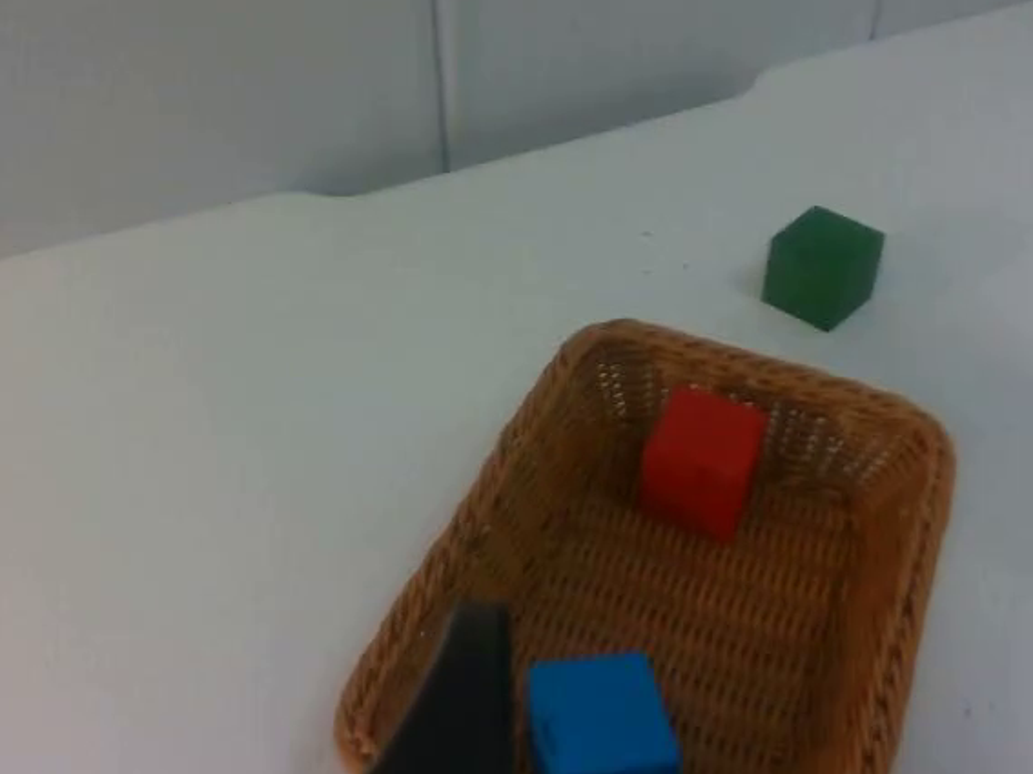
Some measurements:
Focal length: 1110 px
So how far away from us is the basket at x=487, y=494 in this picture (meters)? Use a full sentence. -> The basket at x=487, y=494 sits 0.517m from the camera.
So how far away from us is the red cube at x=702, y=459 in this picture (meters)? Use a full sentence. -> The red cube at x=702, y=459 sits 0.528m from the camera.
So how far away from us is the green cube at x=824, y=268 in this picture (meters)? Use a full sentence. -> The green cube at x=824, y=268 sits 0.667m from the camera.
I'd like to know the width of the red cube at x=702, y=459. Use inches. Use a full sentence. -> The breadth of the red cube at x=702, y=459 is about 2.0in.
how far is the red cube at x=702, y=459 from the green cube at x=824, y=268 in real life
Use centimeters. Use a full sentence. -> The Euclidean distance from the green cube at x=824, y=268 to the red cube at x=702, y=459 measures 20.2cm.
